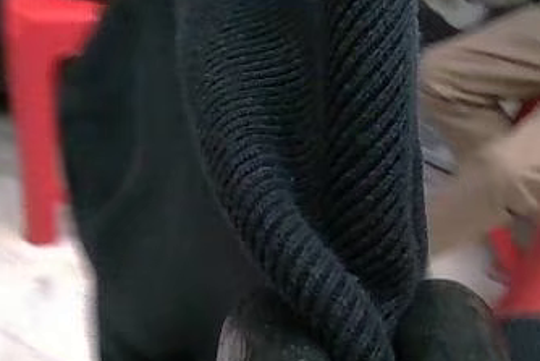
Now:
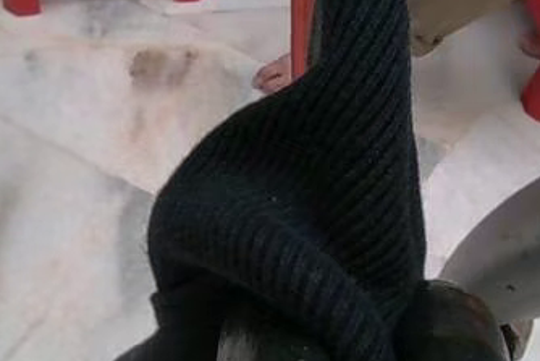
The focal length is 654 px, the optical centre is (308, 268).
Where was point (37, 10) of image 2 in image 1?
[53, 241]
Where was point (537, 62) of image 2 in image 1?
[504, 287]
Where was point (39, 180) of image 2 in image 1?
out of view
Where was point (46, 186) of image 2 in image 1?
out of view
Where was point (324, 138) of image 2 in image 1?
on the gripper
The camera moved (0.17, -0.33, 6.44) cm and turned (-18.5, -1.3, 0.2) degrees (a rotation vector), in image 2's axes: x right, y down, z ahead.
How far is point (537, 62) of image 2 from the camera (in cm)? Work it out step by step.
In image 1: (504, 287)
Lens distortion: small
With the camera's turn undone = (504, 287) rotated by (18.5, 1.3, -0.2) degrees = (529, 69)
Shift in x = 529 - 537 = -8 px, too small to triangulate
Depth ~ 117.5 cm
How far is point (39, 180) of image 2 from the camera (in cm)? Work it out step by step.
In image 1: out of view, so can't triangulate
Depth ~ 92.7 cm
